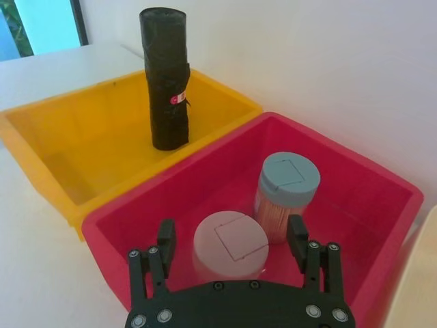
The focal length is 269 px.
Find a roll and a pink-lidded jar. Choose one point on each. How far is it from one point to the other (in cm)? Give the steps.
Roll: at (167, 78), depth ~ 28.0 cm
Pink-lidded jar: at (231, 240), depth ~ 17.5 cm
Difference across the image ~ 15.3 cm
Depth difference = 28.0 - 17.5 = 10.5 cm
Straight-line distance = sqrt(difference across the image**2 + depth difference**2) = sqrt(15.3**2 + 10.5**2) = 18.6 cm
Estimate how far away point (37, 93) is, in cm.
45.9
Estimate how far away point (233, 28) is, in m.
0.379
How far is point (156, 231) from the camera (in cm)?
26.0
